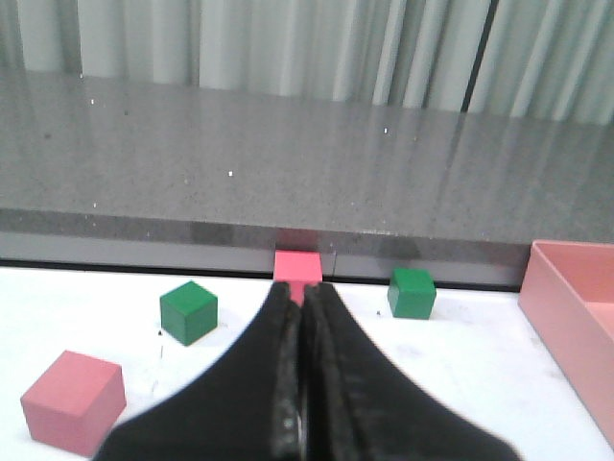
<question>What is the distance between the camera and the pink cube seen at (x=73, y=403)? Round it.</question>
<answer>~40 centimetres</answer>
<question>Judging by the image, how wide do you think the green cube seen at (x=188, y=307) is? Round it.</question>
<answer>~7 centimetres</answer>
